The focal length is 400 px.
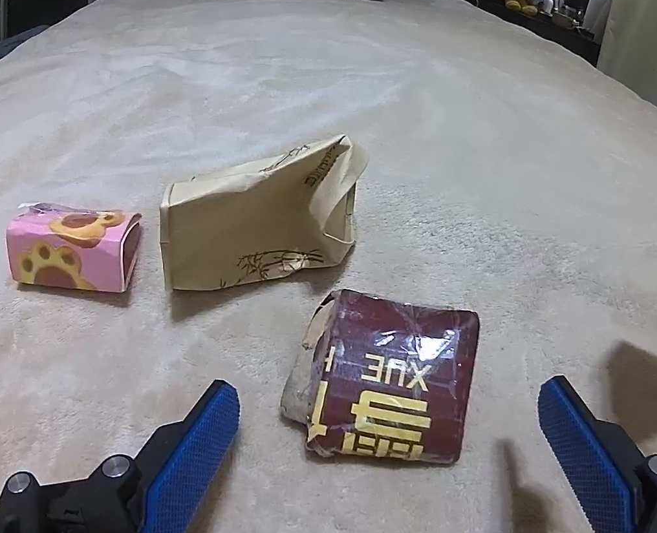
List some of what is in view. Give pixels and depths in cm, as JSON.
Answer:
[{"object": "bed", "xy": [454, 104], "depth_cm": 32.4}, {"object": "crumpled tan paper bag", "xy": [254, 221], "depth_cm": 14.5}, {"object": "dark red wrapper", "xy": [389, 389], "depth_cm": 11.9}, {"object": "pink paw-print box", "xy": [72, 247], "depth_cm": 14.0}]

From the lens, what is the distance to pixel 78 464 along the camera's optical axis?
0.102 metres

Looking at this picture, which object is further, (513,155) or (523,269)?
(513,155)

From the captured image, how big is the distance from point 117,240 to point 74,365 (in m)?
0.052

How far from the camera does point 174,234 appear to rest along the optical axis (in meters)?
0.130

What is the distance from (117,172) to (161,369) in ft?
0.454

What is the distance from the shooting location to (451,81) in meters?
0.373

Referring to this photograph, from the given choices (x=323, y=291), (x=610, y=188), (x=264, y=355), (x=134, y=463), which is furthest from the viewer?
(x=610, y=188)

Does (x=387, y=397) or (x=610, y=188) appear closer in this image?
(x=387, y=397)

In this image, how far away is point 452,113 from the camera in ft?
1.008

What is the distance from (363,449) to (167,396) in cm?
7.0

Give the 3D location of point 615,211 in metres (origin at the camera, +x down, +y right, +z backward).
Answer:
(-0.043, 0.209, -0.237)

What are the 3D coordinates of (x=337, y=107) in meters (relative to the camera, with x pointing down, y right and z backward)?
(-0.120, 0.004, -0.287)

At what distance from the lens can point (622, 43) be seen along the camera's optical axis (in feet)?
4.058

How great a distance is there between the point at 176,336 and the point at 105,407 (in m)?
0.040

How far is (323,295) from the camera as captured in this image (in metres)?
0.167

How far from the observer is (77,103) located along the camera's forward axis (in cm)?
30.0

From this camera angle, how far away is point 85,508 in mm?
57
